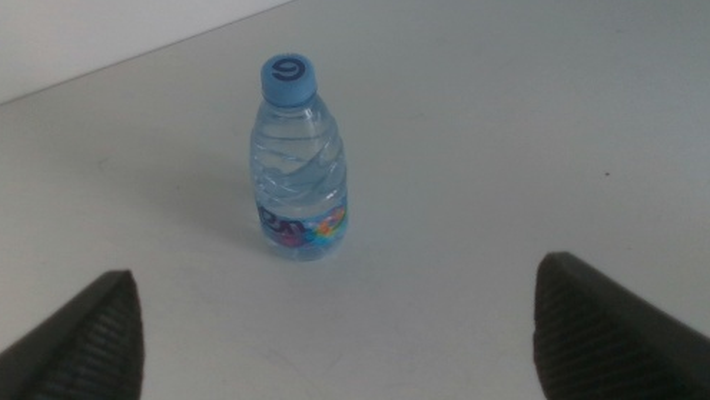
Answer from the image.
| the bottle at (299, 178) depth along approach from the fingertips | 274 millimetres |
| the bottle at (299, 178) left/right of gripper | Left |
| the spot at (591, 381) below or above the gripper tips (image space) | Below |
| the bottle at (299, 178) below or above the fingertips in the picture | Above |
